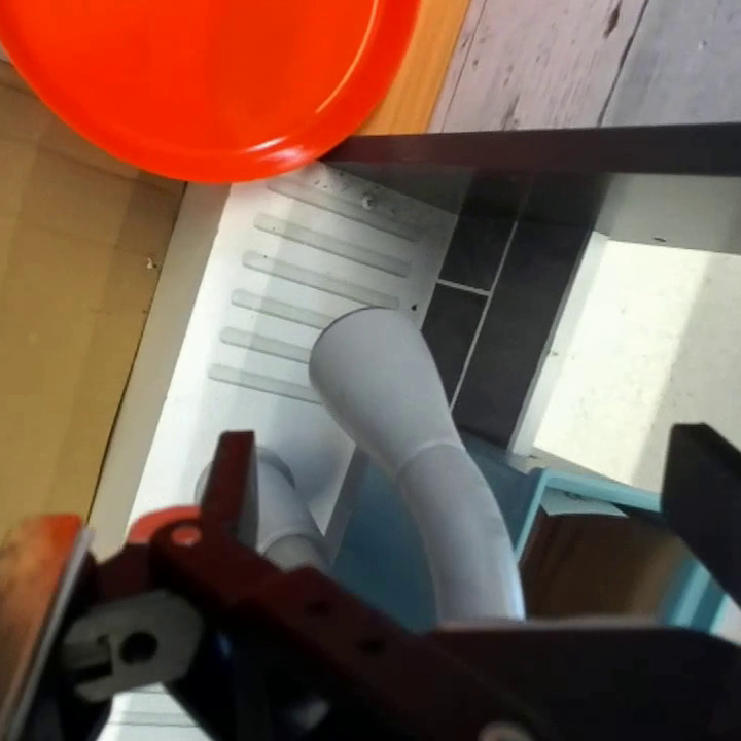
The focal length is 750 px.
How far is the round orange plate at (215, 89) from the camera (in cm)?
30.9
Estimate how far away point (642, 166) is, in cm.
18.4
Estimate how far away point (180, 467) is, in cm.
36.2
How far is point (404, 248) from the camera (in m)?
0.38
